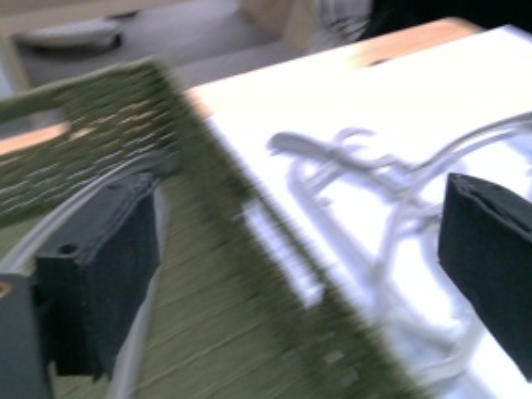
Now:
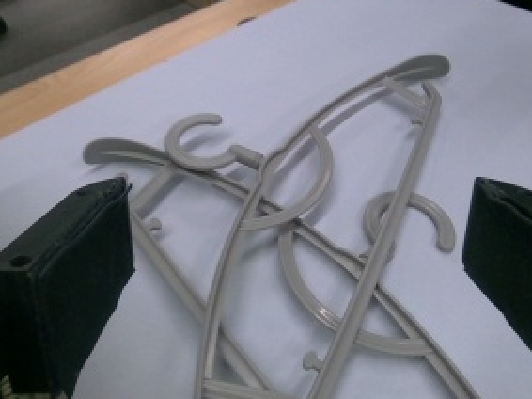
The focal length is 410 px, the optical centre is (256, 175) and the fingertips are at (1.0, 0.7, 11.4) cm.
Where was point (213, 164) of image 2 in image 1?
[372, 165]
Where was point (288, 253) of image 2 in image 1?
[433, 239]
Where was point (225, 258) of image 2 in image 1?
[389, 234]
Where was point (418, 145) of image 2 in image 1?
out of view
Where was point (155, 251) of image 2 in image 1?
[327, 222]
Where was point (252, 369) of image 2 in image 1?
[413, 316]
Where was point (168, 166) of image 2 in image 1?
[334, 161]
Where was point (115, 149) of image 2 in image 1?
[290, 142]
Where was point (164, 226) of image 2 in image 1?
[332, 205]
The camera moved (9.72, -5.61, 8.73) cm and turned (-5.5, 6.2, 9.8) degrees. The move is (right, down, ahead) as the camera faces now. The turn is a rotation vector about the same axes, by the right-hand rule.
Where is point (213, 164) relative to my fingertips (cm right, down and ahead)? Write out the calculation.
Same point in image 1: (372, 165)
Lens distortion: small
Without the rotation = (372, 165) rotated by (5.5, -6.2, -9.8) degrees = (320, 111)
Shift in x = 320 - 213 = 107 px
Pixels from centre = 320 - 256 = 64 px
Depth = (focal length * move right - pixels from centre * move ahead) / shift = (410 * 9.72 - 64 * 8.73) / 107 = (3985.2 - 558.72) / 107 = 3426.48 / 107 = 32.0 cm
Right of the camera = (x - centre x) * depth / focal length = (213 - 256) * 32.0 / 410 = -3.4 cm
Down from the camera = (y - centre y) * depth / focal length = (164 - 175) * 32.0 / 410 = -0.9 cm
Offset = (right, down, depth) - fingertips = (-3.4, -0.9, 32.0) - (1.0, 0.7, 11.4) = (-4.4, -1.6, 20.6) cm
Between the fingers? no
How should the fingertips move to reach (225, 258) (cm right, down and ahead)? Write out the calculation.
Same point in image 1: (389, 234)
Lens distortion: small
Without the rotation = (389, 234) rotated by (5.5, -6.2, -9.8) degrees = (345, 174)
Shift in x = 345 - 225 = 120 px
Pixels from centre = 345 - 256 = 89 px
Depth = (focal length * move right - pixels from centre * move ahead) / shift = (410 * 9.72 - 89 * 8.73) / 120 = (3985.2 - 776.97) / 120 = 3208.23 / 120 = 26.7 cm
Right of the camera = (x - centre x) * depth / focal length = (225 - 256) * 26.7 / 410 = -2.0 cm
Down from the camera = (y - centre y) * depth / focal length = (258 - 175) * 26.7 / 410 = 5.4 cm
Offset = (right, down, depth) - fingertips = (-2.0, 5.4, 26.7) - (1.0, 0.7, 11.4) = (-3.0, 4.7, 15.3) cm
Between the fingers? no
